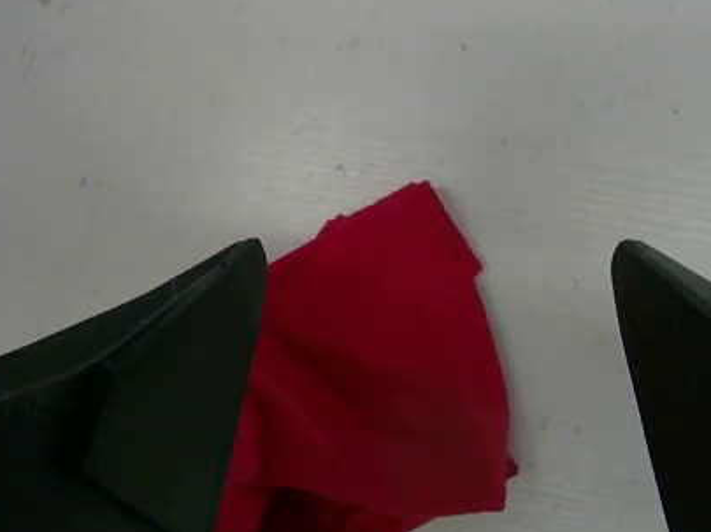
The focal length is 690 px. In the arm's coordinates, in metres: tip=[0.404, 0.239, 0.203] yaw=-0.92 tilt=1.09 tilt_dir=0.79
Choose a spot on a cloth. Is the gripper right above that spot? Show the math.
Cloth: pixel (373, 434)
Where the gripper would land: (546, 286)
Error right in the picture ≈ -0.083 m
Error up in the picture ≈ -0.070 m
Picture right, in the arm's axes = (cos(yaw), sin(yaw)) = (cos(-0.92), sin(-0.92)) = (0.606, -0.796)
Picture up, in the arm's axes = (-sin(yaw), cos(yaw)) = (0.796, 0.606)
Move = error right × picture right + error up × picture up = -0.083 × (0.606, -0.796) + (-0.070) × (0.796, 0.606) = (-0.106, 0.024) m
Goal = tip + move = (0.404, 0.239) + (-0.106, 0.024) = (0.298, 0.263) m
Distance to move = √((-0.106)² + 0.024²) = 0.109 m
Lined up (within 0.02 m)? 0.109 ≥ 0.02, so no
